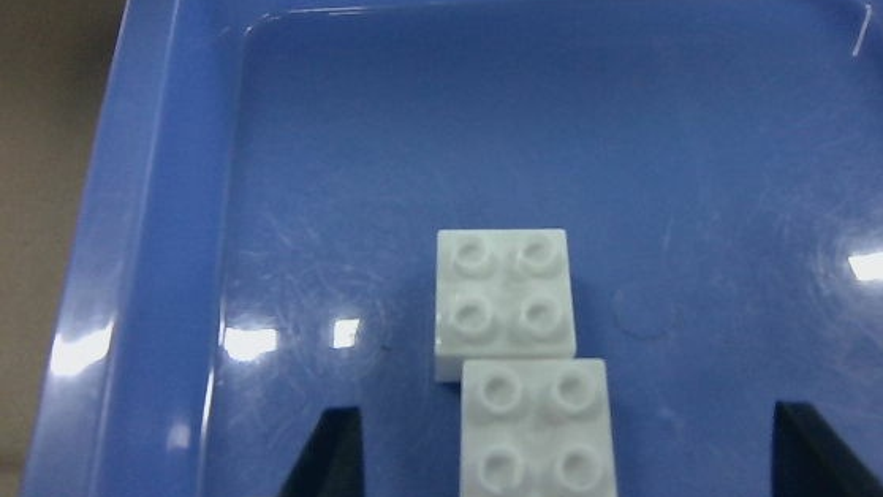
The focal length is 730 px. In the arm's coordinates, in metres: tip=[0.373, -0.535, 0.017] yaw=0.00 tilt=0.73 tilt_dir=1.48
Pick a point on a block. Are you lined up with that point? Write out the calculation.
Block: pixel (535, 423)
Going straight down, the gripper lands at: (565, 433)
Error right in the picture ~ -0.007 m
Error up in the picture ~ 0.001 m
Picture right, in the arm's axes = (cos(yaw), sin(yaw)) = (cos(0.00), sin(0.00)) = (1.000, 0.000)
Picture up, in the arm's axes = (-sin(yaw), cos(yaw)) = (0.000, 1.000)
Move = error right * picture right + error up * picture up = -0.007 * (1.000, 0.000) + 0.001 * (0.000, 1.000) = (-0.007, 0.001) m
New position = tip + move = (0.373, -0.535) + (-0.007, 0.001) = (0.366, -0.534) m
Length of the move = sqrt((-0.007)**2 + 0.001**2) = 0.007 m
Lined up (within 0.02 m)? 0.007 < 0.02, so yes
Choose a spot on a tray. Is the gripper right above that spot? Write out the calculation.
Tray: pixel (739, 84)
Going straight down, the gripper lands at: (565, 433)
Error right in the picture ~ 0.065 m
Error up in the picture ~ 0.115 m
Picture right, in the arm's axes = (cos(yaw), sin(yaw)) = (cos(0.00), sin(0.00)) = (1.000, 0.000)
Picture up, in the arm's axes = (-sin(yaw), cos(yaw)) = (0.000, 1.000)
Move = error right * picture right + error up * picture up = 0.065 * (1.000, 0.000) + 0.115 * (0.000, 1.000) = (0.065, 0.115) m
New position = tip + move = (0.373, -0.535) + (0.065, 0.115) = (0.438, -0.420) m
Length of the move = sqrt(0.065**2 + 0.115**2) = 0.132 m
Lined up (within 0.02 m)? 0.132 >= 0.02, so no
